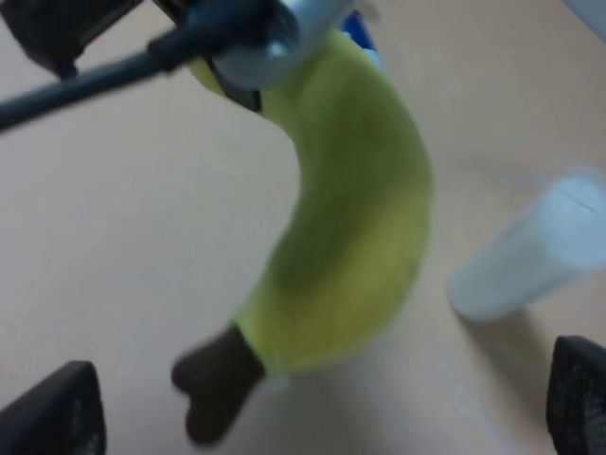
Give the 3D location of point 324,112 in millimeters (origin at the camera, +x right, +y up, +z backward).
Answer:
(6, 39, -193)

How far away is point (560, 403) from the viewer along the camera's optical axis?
104mm

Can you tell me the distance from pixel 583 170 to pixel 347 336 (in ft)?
1.249

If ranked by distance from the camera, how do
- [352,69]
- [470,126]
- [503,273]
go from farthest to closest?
1. [470,126]
2. [503,273]
3. [352,69]

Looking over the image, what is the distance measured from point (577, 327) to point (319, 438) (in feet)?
0.673

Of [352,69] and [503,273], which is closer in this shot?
[352,69]

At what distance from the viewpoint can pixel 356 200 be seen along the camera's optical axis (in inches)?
7.07

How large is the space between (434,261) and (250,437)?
0.181 meters

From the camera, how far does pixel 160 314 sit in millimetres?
397

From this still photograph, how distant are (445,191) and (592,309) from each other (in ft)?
0.453

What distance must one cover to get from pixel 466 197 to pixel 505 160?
0.049 meters

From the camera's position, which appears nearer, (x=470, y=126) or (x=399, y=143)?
(x=399, y=143)

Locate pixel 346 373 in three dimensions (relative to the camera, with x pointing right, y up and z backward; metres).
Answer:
(0.028, -0.100, -0.401)

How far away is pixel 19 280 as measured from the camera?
1.303 feet

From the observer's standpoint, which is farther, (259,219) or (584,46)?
(584,46)

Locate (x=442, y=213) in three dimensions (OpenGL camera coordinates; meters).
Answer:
(0.106, 0.011, -0.446)

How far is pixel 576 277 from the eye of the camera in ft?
0.979

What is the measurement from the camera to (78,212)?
418mm

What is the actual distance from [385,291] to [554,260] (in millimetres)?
157

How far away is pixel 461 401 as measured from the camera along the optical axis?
401mm

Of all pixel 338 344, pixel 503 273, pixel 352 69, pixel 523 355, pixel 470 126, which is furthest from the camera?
pixel 470 126

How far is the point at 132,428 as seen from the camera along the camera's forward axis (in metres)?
0.370

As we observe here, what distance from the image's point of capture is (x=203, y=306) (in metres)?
0.402
